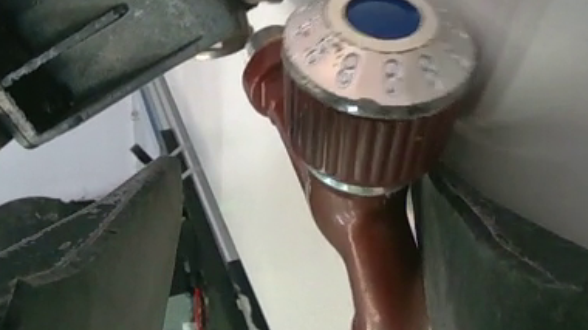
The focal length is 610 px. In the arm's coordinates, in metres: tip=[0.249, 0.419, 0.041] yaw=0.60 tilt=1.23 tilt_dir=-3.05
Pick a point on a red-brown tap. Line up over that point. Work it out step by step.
Red-brown tap: pixel (358, 82)
Where the gripper would land: (407, 143)
Offset right in the image ≈ 0.030 m, after correcting for the viewing angle (in raw pixels, the point is left of the landing spot)
Offset up in the image ≈ 0.033 m
Image right, in the arm's axes = (cos(yaw), sin(yaw)) = (cos(0.60), sin(0.60)) = (0.825, 0.565)
Image up, in the arm's axes = (-sin(yaw), cos(yaw)) = (-0.565, 0.825)
Move = offset right × image right + offset up × image up = 0.030 × (0.825, 0.565) + 0.033 × (-0.565, 0.825) = (0.006, 0.044) m
Target = tip + move = (0.249, 0.419) + (0.006, 0.044) = (0.255, 0.463) m
Length of the move = √(0.006² + 0.044²) = 0.044 m
Already lined up (within 0.02 m)? 0.044 ≥ 0.02, so no
